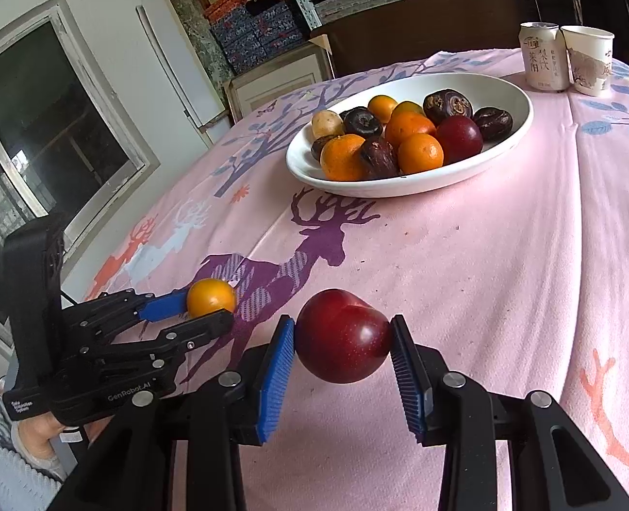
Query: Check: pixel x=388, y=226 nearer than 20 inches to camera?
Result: Yes
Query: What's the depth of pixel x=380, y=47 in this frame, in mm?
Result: 957 millimeters
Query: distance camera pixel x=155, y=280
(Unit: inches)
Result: 12.9 inches
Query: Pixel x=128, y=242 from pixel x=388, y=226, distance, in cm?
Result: 44.9 centimeters
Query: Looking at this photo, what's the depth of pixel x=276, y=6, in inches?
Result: 41.4 inches
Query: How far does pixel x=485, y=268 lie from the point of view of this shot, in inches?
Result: 6.1 inches
